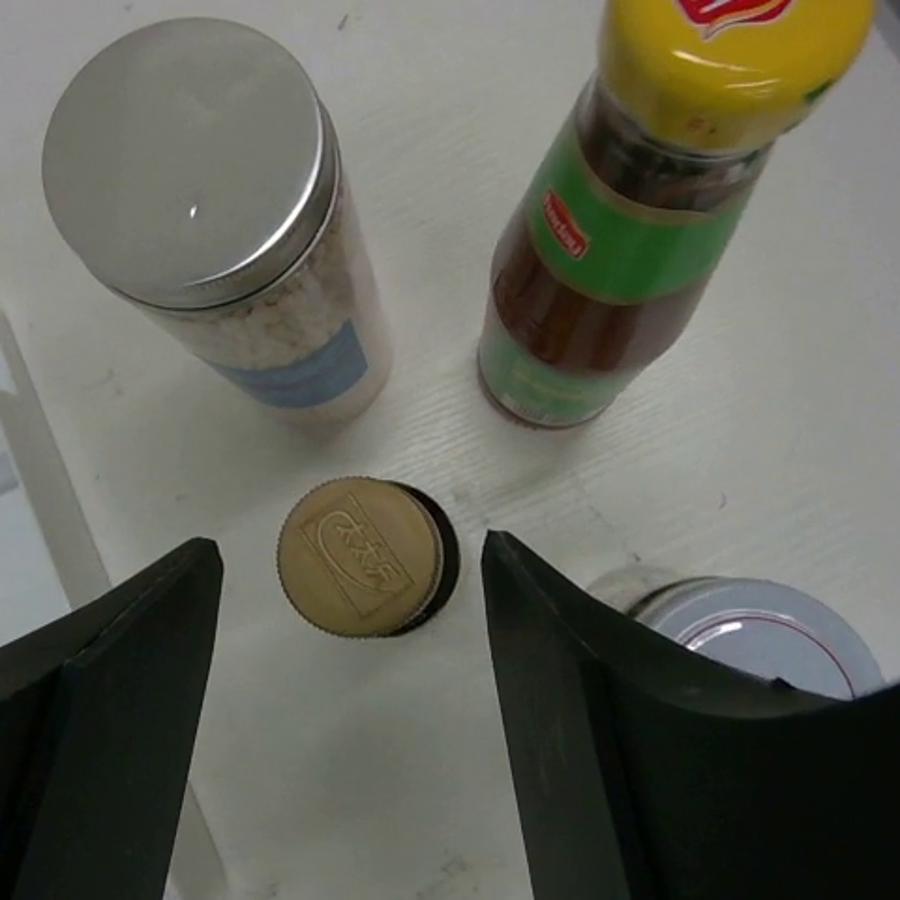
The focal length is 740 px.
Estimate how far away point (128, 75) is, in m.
0.145
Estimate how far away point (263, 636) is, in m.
0.275
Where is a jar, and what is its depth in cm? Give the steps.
Location: (194, 179)
Edges: (86, 266), (349, 197)
Size in the image = sqrt((349 - 86)^2 + (266 - 197)^2) = 272 px
Actual size: about 5.5 cm
Distance = focal length * actual size / size in the image = 740 * 5.5 / 272 = 15.0 cm
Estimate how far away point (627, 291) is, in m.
0.148
